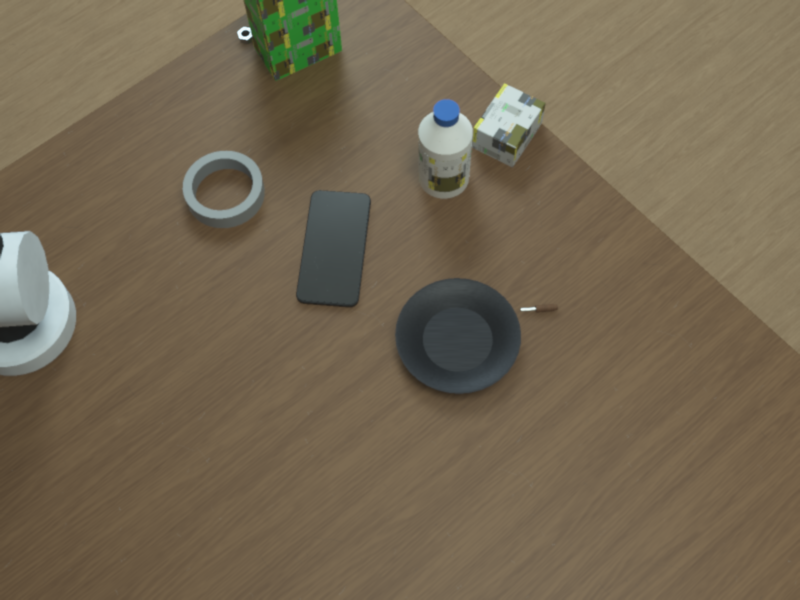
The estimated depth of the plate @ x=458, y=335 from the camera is 1.2m.
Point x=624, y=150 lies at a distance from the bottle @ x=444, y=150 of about 1.3m.
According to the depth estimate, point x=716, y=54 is 2.4m from the camera.
